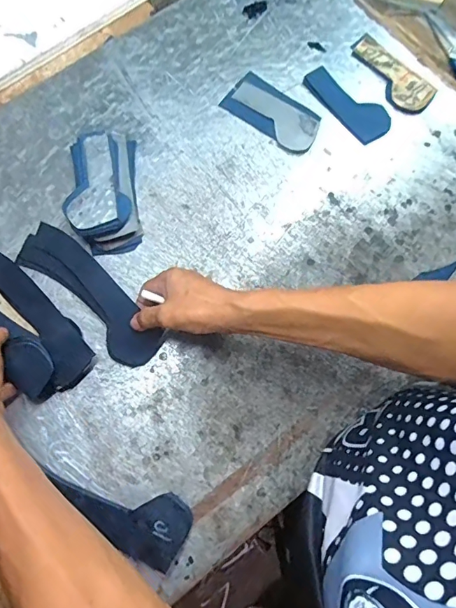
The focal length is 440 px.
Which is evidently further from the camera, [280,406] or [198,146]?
[198,146]

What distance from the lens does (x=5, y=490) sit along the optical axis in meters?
0.324

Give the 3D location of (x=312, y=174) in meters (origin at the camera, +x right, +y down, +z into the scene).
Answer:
(0.112, -0.171, 0.580)

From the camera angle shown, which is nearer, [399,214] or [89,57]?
[399,214]

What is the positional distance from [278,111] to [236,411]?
39.9 cm

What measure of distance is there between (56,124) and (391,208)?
18.09 inches

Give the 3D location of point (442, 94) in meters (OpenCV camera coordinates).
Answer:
(0.292, -0.286, 0.599)

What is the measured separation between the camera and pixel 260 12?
2.111 feet

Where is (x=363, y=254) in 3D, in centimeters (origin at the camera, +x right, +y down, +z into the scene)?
(16.9, -6.2, 54.9)

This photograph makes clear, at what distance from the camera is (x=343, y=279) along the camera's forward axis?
542mm

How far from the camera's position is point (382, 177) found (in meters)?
0.574

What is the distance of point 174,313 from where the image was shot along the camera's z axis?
17.59 inches

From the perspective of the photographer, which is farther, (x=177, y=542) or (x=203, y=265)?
(x=203, y=265)

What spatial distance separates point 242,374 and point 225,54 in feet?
1.493

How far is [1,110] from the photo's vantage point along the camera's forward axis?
1.964ft

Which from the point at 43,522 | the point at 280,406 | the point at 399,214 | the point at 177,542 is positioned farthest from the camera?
the point at 399,214

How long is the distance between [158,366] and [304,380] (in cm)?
17.2

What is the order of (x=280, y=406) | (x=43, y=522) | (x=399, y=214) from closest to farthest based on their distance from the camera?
(x=43, y=522) < (x=280, y=406) < (x=399, y=214)

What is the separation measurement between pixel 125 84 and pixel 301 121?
24.8cm

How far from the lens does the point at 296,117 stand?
592 millimetres

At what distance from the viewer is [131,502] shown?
0.474m

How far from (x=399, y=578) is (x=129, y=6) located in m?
0.746

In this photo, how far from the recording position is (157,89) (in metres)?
0.609
